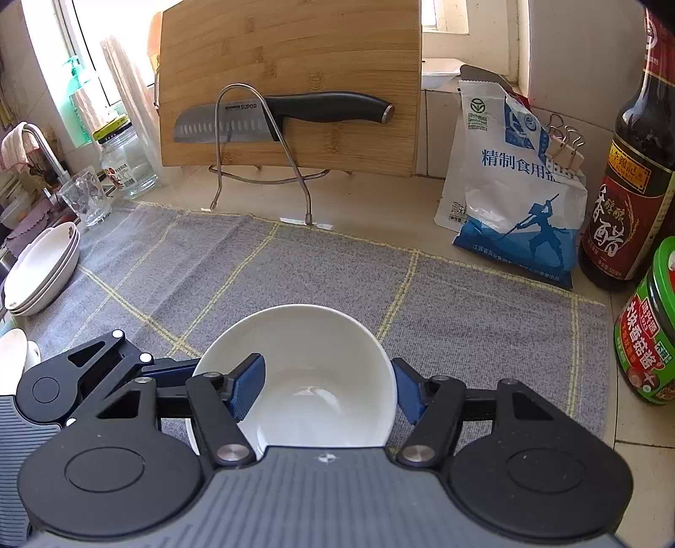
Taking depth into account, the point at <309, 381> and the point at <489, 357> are 12.2 centimetres apart.
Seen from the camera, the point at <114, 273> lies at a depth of 33.8 centimetres.
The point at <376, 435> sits 12.1 centimetres from the camera.
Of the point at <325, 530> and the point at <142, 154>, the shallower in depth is the point at <325, 530>.
